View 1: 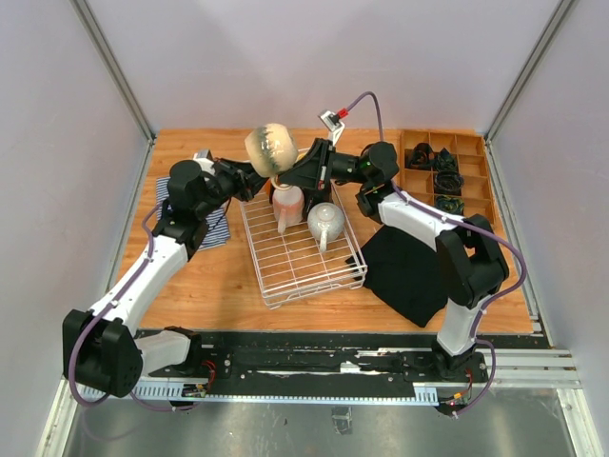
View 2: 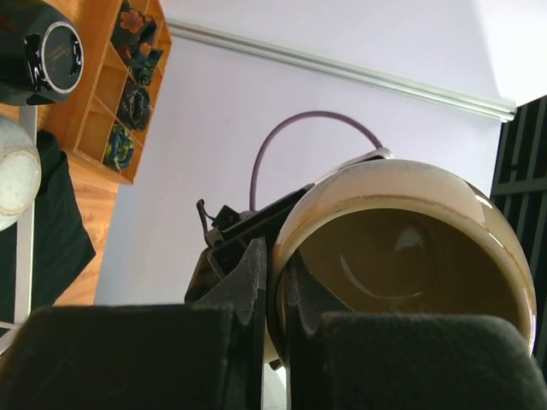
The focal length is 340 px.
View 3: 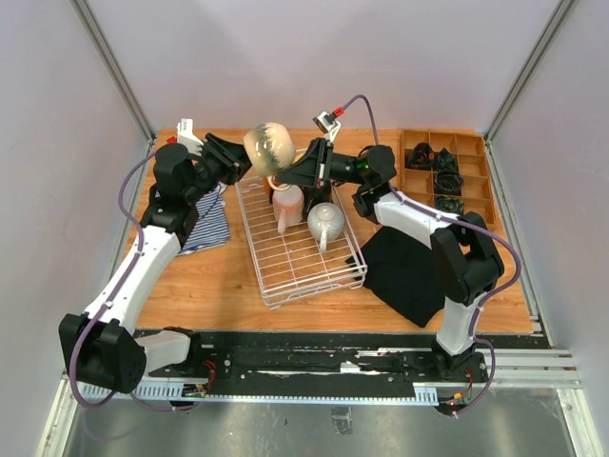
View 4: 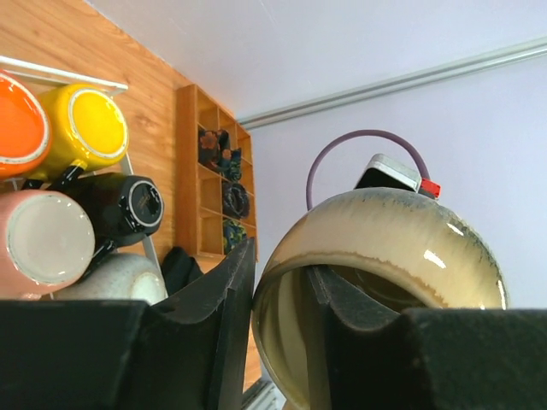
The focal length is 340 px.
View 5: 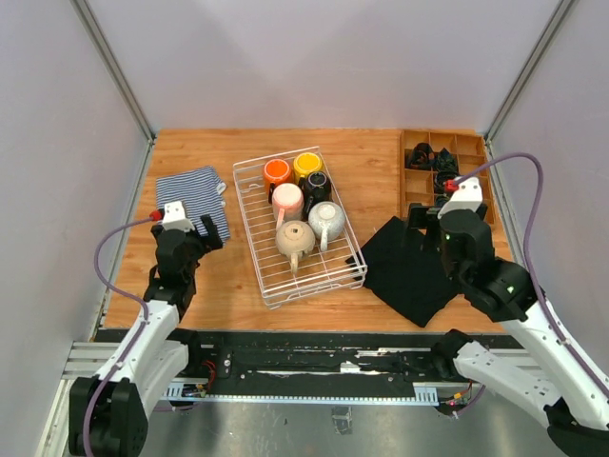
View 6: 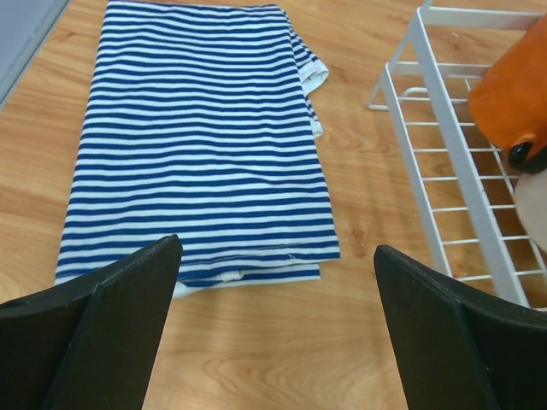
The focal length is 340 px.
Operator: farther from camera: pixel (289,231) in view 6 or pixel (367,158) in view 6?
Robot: pixel (367,158) in view 6
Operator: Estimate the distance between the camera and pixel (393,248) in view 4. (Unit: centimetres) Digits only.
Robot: 10.3
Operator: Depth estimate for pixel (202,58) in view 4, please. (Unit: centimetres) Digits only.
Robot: 67.1
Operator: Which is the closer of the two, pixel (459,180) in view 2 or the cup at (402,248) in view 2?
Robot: pixel (459,180) in view 2
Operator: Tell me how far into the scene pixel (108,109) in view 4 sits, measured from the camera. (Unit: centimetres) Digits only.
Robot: 33.6
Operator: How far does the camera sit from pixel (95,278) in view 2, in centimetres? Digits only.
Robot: 73.5
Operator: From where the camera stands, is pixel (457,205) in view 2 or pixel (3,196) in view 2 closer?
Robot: pixel (457,205) in view 2
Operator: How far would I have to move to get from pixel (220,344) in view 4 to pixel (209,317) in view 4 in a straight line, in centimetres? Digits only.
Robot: 1.0
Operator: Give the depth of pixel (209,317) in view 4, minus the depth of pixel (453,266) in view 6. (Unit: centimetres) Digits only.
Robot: -21.7
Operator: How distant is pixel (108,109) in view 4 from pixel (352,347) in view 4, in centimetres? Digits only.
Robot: 36.2
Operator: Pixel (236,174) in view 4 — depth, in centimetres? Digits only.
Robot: 74.6
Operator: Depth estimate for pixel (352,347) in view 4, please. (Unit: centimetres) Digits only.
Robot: 4.7
